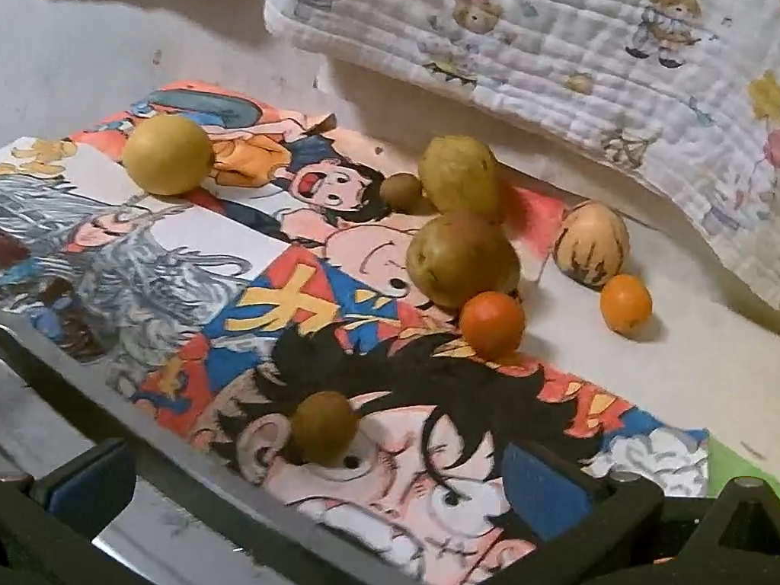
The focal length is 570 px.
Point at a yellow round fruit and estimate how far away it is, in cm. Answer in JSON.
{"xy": [168, 155], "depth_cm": 34.9}
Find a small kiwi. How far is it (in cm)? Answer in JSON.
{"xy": [324, 427], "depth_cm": 22.6}
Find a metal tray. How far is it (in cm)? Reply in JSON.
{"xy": [69, 369], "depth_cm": 24.1}
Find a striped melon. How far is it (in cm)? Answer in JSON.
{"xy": [591, 244], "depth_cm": 32.5}
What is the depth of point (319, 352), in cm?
28.2
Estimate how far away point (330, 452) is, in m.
0.23
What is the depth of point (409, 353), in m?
0.28
